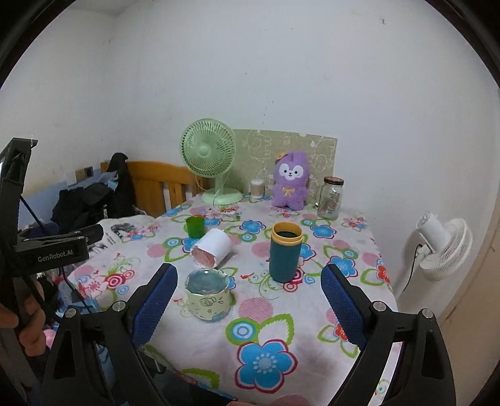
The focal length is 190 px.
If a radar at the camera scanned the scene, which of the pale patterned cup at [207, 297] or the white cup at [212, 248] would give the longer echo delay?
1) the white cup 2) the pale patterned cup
1)

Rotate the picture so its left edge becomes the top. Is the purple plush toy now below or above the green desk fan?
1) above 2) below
2)

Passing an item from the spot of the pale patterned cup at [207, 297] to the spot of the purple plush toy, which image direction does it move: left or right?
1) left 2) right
2)

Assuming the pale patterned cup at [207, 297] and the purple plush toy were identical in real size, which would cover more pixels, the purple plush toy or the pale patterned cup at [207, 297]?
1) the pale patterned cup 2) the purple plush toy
1)

